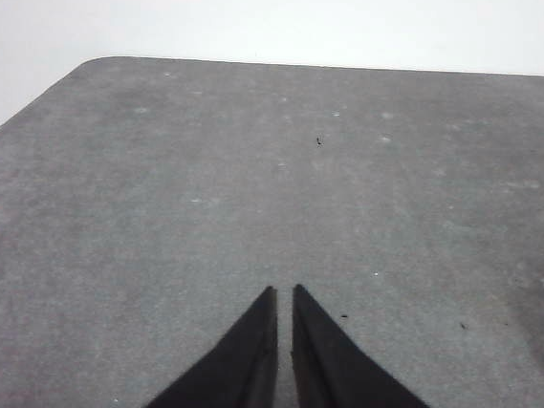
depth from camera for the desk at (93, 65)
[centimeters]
67.1 centimeters.

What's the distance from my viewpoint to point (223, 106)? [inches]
21.7 inches.

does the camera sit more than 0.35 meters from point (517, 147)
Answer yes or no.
Yes.

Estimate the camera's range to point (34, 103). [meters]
0.536 meters.

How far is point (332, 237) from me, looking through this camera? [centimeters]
33.7 centimeters.

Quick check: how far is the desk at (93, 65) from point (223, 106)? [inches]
10.2 inches.

